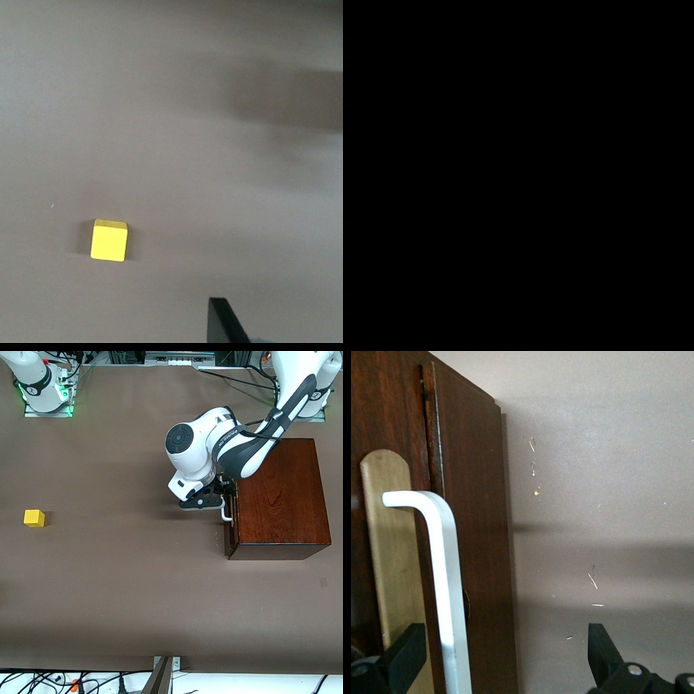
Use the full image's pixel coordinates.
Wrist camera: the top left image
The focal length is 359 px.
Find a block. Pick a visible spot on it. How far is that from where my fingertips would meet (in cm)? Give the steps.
Where the fingertips would meet: pixel (106, 306), depth ≈ 16.4 cm
Block: pixel (108, 240), depth ≈ 52.6 cm
Ahead = object depth - fingertip depth = 52.6 - 16.4 = 36.2 cm
Right of the fingertips ≈ -2.0 cm
Down from the fingertips ≈ 3.5 cm
Distance = √(ahead² + right² + down²) = √(36.2² + (-2.0)² + 3.5²) = 36.4 cm
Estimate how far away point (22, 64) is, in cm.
54.3
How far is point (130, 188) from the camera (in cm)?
56.9
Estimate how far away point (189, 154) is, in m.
0.568
